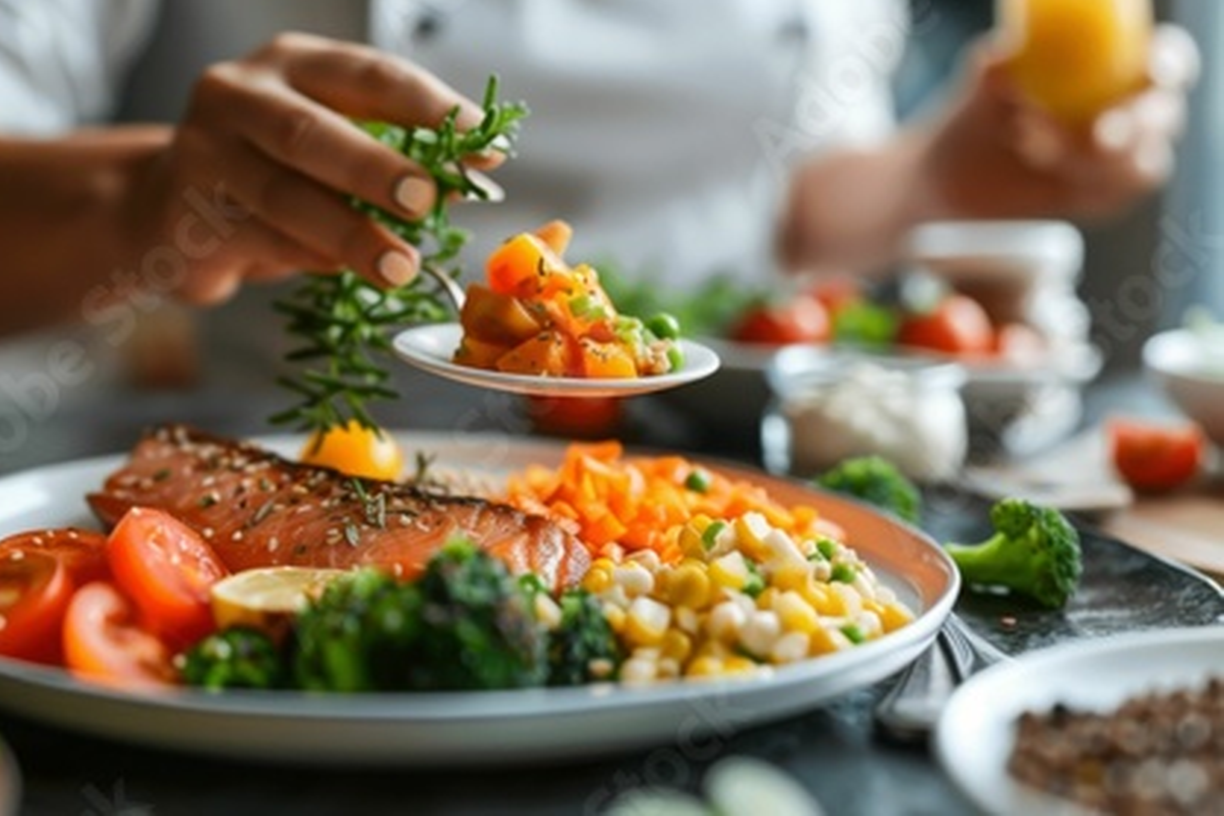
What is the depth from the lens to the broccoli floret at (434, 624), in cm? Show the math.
Edge pixels: (294, 638), (547, 633)
Physical span parallel to the image plane ~ 5.3 cm
Span in pixels = sqrt((547 - 294)**2 + (638 - 633)**2) = 253 px
Focal length ~ 1810 px
Distance = focal length * physical span / span in pixels = 1810 * 5.3 / 253 = 37.9 cm
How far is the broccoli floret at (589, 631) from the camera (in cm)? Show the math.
Edge pixels: (580, 588), (580, 685)
Physical span parallel to the image plane ~ 2.1 cm
Span in pixels = 685 - 588 = 97 px
Distance = focal length * physical span / span in pixels = 1810 * 2.1 / 97 = 39.2 cm
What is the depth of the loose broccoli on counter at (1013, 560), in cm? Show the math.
Edge pixels: (945, 544), (1078, 582)
Physical span parallel to the image plane ~ 3.8 cm
Span in pixels = sqrt((1078 - 945)**2 + (582 - 544)**2) = 138 px
Distance = focal length * physical span / span in pixels = 1810 * 3.8 / 138 = 49.8 cm
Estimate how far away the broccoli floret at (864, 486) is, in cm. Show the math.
Edge pixels: (816, 477), (920, 518)
Physical span parallel to the image plane ~ 3.6 cm
Span in pixels = sqrt((920 - 816)**2 + (518 - 477)**2) = 112 px
Distance = focal length * physical span / span in pixels = 1810 * 3.6 / 112 = 58.2 cm
